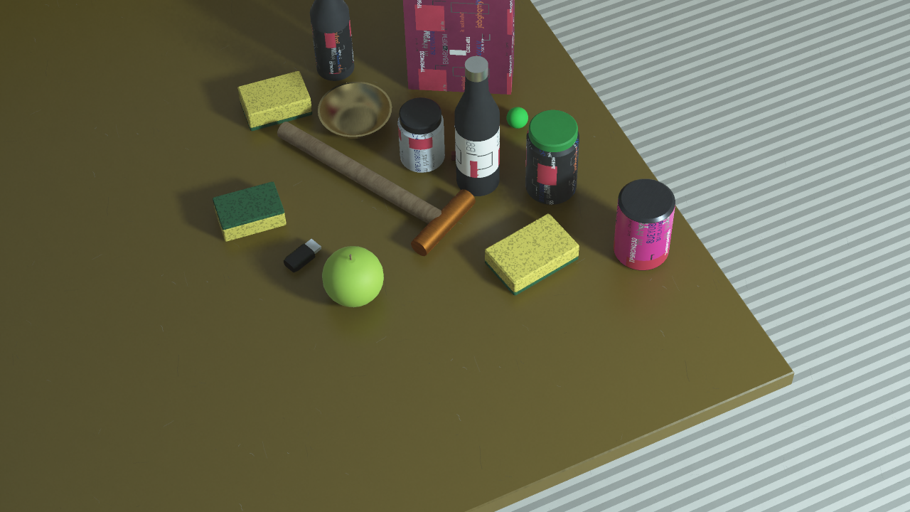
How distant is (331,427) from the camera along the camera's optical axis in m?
2.090

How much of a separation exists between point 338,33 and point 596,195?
0.433 metres

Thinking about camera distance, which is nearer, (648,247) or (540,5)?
(648,247)

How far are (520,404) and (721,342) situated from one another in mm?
277

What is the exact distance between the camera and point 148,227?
7.503ft

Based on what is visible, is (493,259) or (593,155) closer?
(493,259)

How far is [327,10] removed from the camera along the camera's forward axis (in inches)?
92.20

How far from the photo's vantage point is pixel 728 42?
11.631ft

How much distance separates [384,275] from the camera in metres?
2.229

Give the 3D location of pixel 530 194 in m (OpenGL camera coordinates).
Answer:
(0.103, 0.084, -2.297)

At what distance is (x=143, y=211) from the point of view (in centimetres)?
230.3

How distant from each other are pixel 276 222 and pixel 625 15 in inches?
60.44

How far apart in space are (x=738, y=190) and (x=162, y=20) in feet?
4.222

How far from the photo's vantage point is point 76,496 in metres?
2.038

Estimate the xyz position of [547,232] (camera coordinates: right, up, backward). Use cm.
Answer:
(12.3, 3.1, -223.0)

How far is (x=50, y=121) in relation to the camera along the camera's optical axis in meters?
2.407
